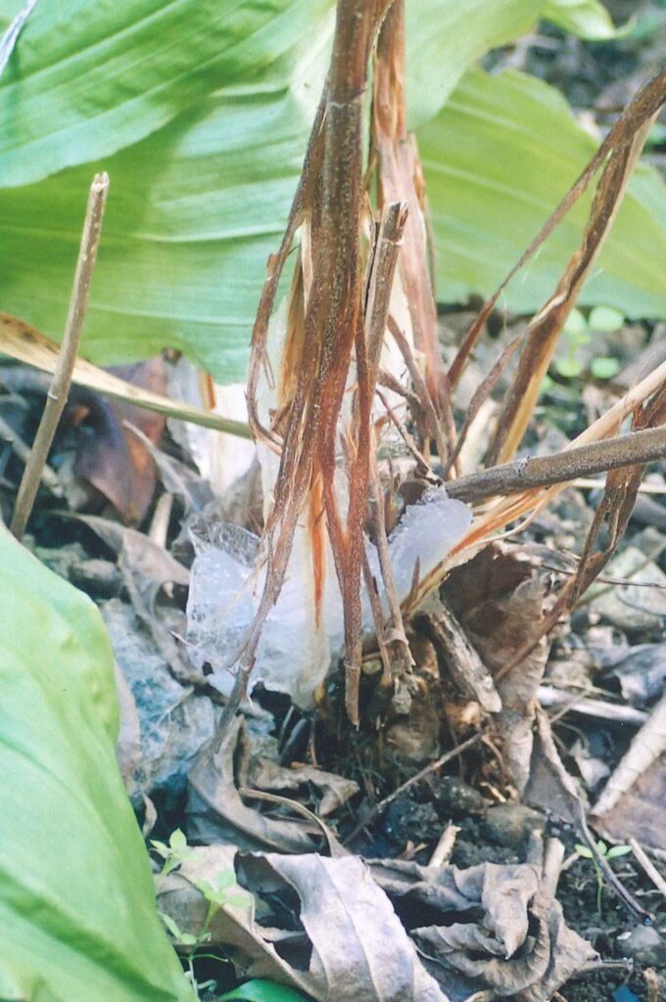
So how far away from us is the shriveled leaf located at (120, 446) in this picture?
57.8 cm
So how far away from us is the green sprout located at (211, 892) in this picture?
38.5 cm
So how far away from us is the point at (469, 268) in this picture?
69.0 cm
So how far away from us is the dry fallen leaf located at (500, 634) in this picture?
45.0 cm
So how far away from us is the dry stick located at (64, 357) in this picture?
43.8 cm
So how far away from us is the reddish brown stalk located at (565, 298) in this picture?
42.8 cm
